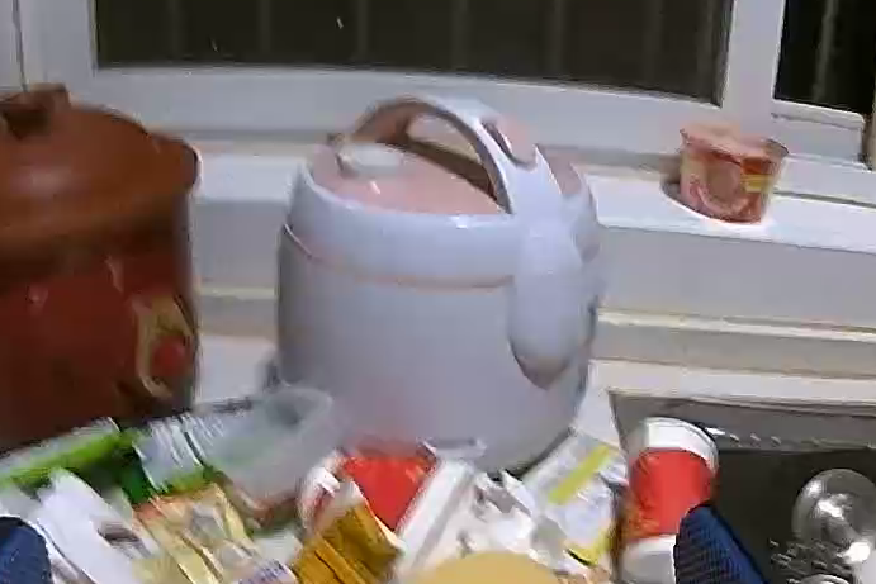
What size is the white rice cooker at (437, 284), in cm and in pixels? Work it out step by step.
Physical size ≈ 19.7 cm
Edges: (406, 441), (475, 102)
Apparent size = √((475 − 406)² + (441 − 102)²) = 346 px
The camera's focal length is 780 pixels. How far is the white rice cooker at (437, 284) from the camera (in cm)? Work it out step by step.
Distance from the camera = focal length × physical size / apparent size = 780 × 19.7 / 346 = 44.4 cm
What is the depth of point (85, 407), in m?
0.486
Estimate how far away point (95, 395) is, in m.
0.484
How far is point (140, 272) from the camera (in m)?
0.483
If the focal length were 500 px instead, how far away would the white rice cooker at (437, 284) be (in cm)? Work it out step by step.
Distance from the camera = focal length × physical size / apparent size = 500 × 19.7 / 346 = 28.5 cm
